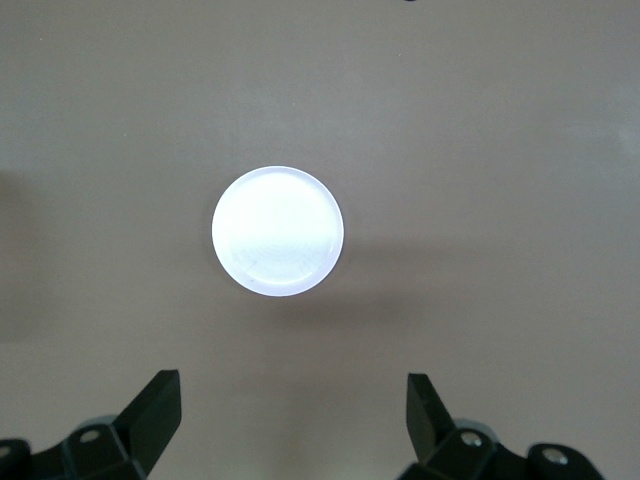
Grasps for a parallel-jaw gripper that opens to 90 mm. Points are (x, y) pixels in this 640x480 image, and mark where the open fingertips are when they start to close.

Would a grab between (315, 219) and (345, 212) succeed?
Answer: Yes

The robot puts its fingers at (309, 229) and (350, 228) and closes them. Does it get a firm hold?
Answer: Yes

